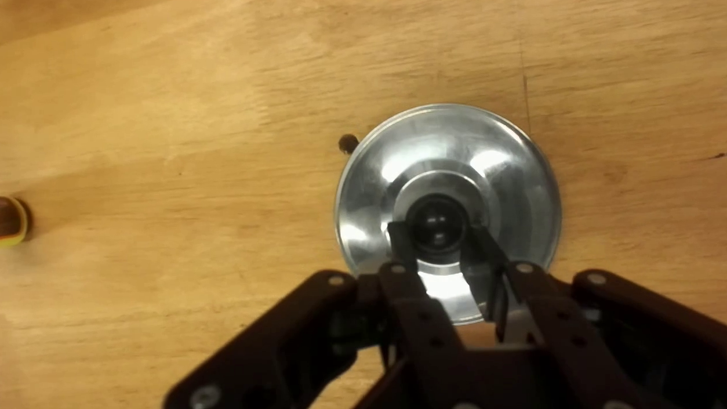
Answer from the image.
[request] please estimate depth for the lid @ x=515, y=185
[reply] Roughly 6.6 in.
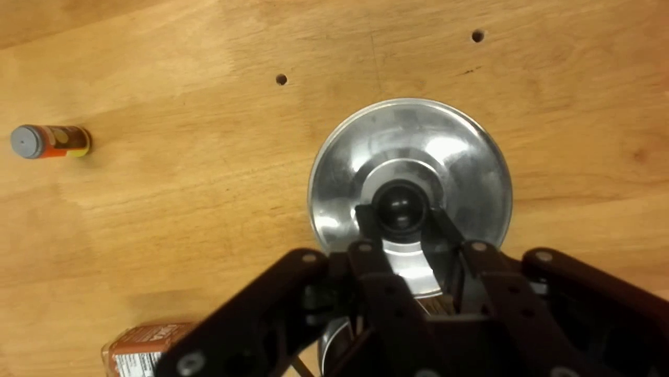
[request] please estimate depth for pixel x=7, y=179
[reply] Roughly 15.1 in.
